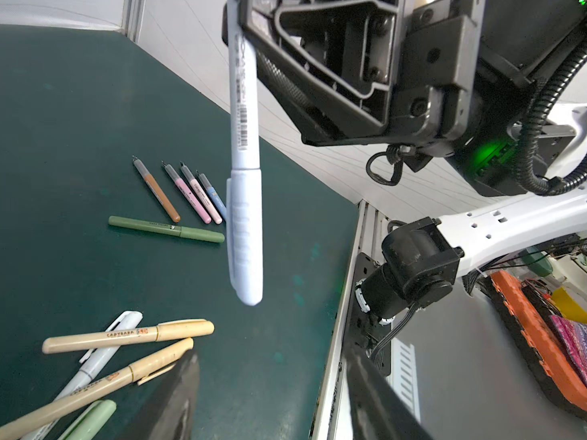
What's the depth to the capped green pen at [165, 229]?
Maybe 12.6 inches.

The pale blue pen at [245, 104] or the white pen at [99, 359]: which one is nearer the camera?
the pale blue pen

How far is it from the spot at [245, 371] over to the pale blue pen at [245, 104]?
Looks like 10.1 inches.

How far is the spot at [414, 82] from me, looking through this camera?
Roughly 5.1 inches from the viewpoint.

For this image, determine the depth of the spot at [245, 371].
About 10.9 inches.

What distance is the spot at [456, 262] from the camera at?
13.3 inches from the camera.

